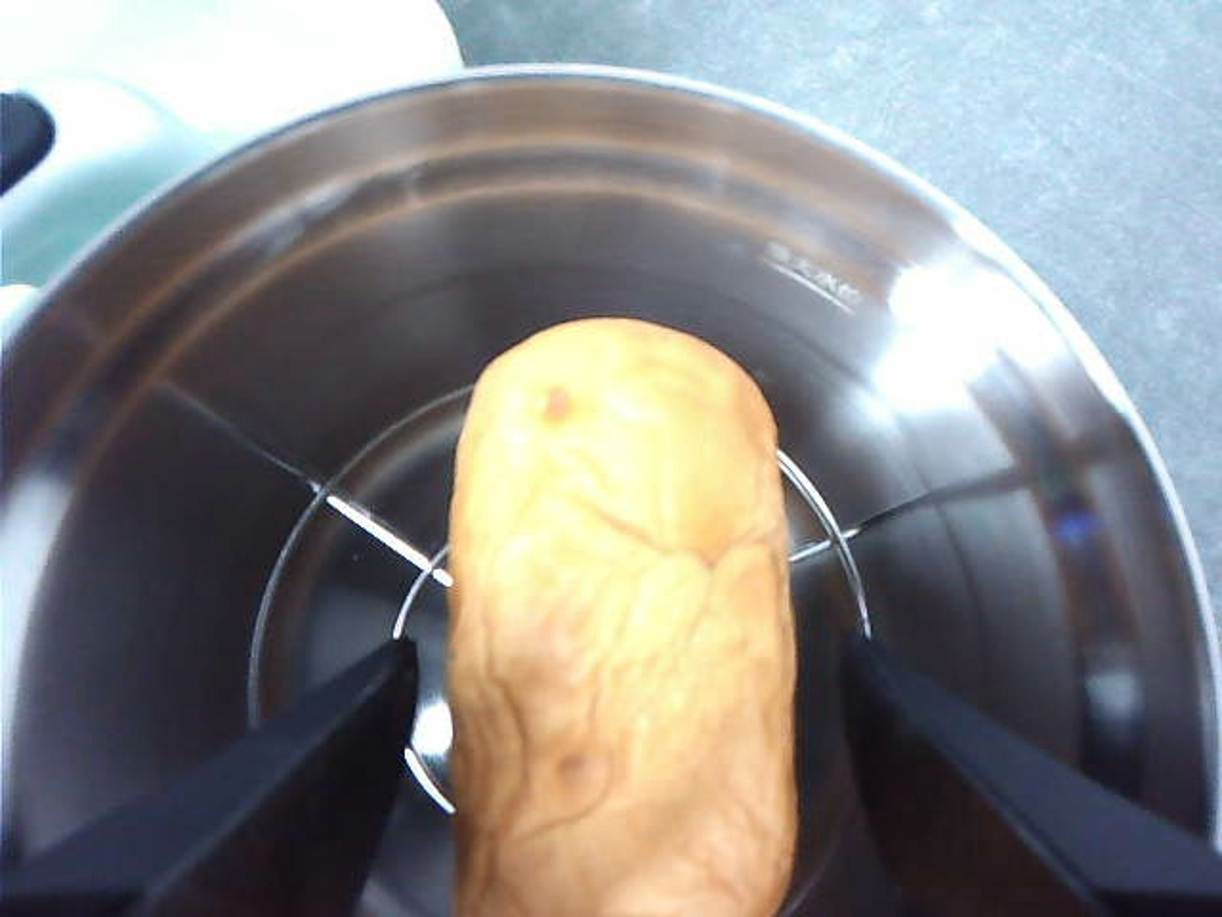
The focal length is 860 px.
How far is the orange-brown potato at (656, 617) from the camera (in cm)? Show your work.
Physical span ≈ 4.4 cm
Opposite edges: (451, 617), (793, 617)
Span in the image = 793 - 451 = 342 px
Depth = focal length × physical span / span in the image = 860 × 4.4 / 342 = 11.1 cm
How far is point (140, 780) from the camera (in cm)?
11.6
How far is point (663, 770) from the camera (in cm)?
9.9
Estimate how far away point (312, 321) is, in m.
0.127
